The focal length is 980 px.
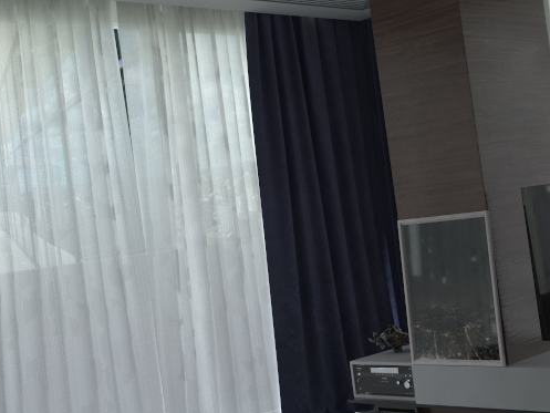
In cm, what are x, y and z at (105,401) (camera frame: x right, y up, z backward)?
(-87, -100, -497)

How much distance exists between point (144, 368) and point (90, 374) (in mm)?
380

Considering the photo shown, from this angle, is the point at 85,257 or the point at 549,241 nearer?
the point at 549,241

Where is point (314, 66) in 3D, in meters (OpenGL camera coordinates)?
(0.25, 0.90, -6.33)

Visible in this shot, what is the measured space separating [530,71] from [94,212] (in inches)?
90.7

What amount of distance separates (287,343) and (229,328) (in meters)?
0.48

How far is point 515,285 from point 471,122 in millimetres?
781

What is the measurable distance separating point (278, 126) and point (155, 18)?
1074 mm

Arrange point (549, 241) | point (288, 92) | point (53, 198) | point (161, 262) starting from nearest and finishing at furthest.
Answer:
1. point (549, 241)
2. point (53, 198)
3. point (161, 262)
4. point (288, 92)

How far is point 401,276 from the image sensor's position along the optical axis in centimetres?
663

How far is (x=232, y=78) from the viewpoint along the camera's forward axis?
19.2 ft

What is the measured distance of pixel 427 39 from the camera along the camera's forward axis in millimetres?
4680

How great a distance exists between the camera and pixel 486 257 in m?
4.54

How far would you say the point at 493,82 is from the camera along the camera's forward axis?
4694mm

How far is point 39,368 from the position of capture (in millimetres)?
4660

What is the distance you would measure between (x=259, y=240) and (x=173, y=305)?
0.80 metres

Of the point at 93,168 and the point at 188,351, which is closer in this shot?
the point at 93,168

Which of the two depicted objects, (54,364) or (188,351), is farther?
(188,351)

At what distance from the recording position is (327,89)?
6465 mm

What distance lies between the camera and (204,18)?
18.6ft

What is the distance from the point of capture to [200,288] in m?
5.48

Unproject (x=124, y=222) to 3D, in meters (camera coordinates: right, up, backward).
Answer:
(-0.80, -0.08, -5.13)

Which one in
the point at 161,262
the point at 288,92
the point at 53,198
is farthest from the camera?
the point at 288,92
